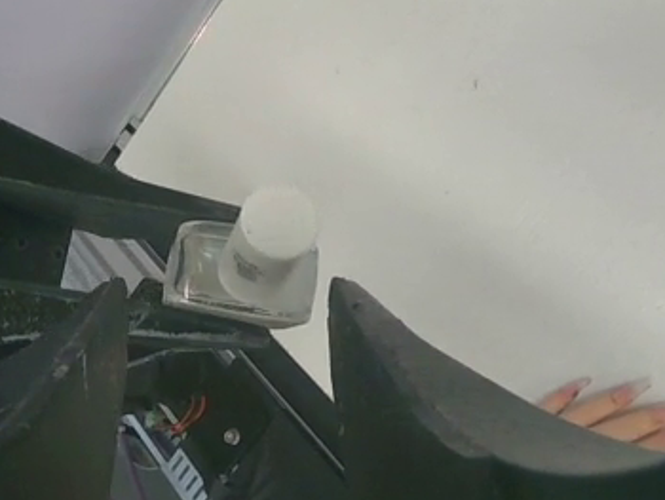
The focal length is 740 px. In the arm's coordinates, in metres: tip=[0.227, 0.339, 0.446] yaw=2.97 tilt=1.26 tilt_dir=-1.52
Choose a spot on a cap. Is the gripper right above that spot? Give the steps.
Cap: at (276, 238)
Spot straight below the gripper: (280, 307)
Gap right in the image ~ 0.014 m
Gap up in the image ~ 0.007 m
Image right, in the arm's axes = (cos(yaw), sin(yaw)) = (cos(2.97), sin(2.97)) = (-0.985, 0.171)
Image up, in the arm's axes = (-sin(yaw), cos(yaw)) = (-0.171, -0.985)
Move = gap right * image right + gap up * image up = 0.014 * (-0.985, 0.171) + 0.007 * (-0.171, -0.985) = (-0.015, -0.005) m
Goal = tip + move = (0.227, 0.339) + (-0.015, -0.005) = (0.212, 0.334) m
Length of the move = sqrt((-0.015)**2 + (-0.005)**2) = 0.016 m
Lined up (within 0.02 m)? 0.016 < 0.02, so yes
